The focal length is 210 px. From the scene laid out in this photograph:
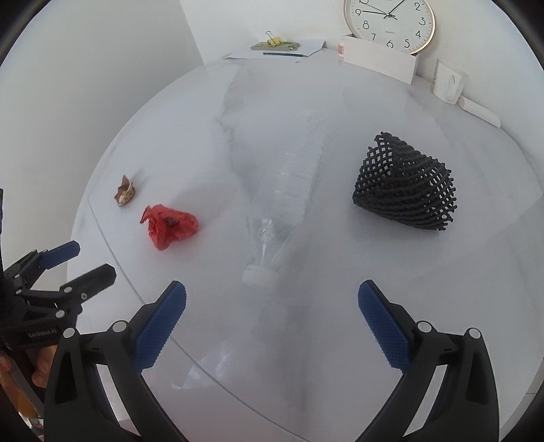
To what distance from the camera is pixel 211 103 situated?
39.7 centimetres

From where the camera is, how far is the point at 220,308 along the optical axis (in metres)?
0.21

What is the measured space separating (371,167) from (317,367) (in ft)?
0.74

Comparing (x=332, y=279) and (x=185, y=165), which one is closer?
(x=332, y=279)

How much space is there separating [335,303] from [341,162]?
18.4cm

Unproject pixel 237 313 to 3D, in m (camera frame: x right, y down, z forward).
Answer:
(-0.037, 0.096, 0.209)

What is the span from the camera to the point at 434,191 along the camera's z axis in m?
0.18

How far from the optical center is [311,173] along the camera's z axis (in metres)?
0.27

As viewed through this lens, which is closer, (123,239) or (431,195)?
(431,195)

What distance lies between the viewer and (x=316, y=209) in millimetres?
246

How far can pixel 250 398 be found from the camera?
0.16 m

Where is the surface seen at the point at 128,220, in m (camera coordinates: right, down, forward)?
(-0.241, -0.006, 0.293)

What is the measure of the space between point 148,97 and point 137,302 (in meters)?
0.97

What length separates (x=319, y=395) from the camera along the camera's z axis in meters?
0.16

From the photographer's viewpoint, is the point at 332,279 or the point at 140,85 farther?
the point at 140,85

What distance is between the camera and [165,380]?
0.589ft

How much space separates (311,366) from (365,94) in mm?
469

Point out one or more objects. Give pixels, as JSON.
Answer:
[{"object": "clock", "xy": [389, 24]}, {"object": "black mesh sleeve", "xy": [406, 190]}, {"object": "clear bottle", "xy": [282, 201]}]
